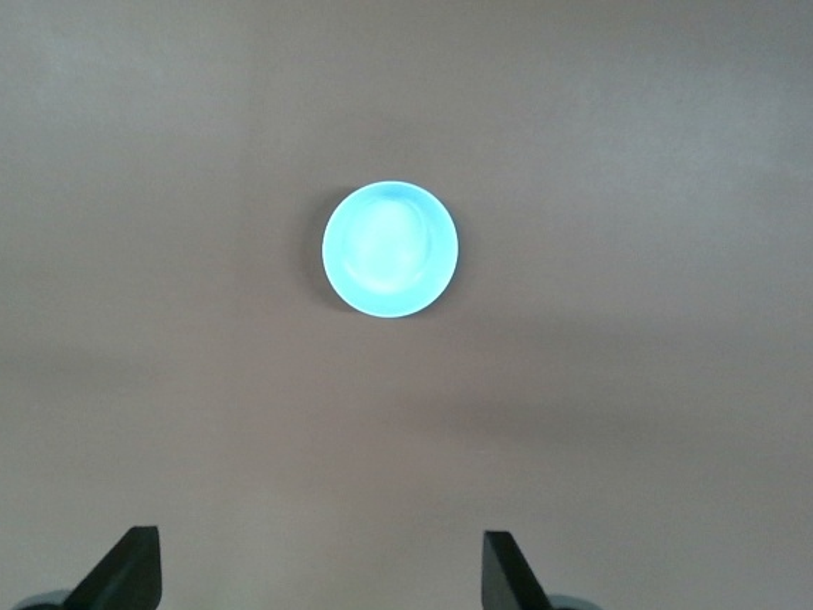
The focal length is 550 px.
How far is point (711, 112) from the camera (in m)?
0.496
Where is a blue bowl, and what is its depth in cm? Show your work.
Location: (389, 248)
Opposite edges: (322, 249), (457, 249)
Span in pixels = 457 − 322 = 135 px
Physical span ≈ 12.0 cm
Distance = focal length × physical span ÷ span in pixels = 550 × 12.0 ÷ 135 = 48.9 cm
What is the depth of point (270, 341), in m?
0.546
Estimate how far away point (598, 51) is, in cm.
47.9
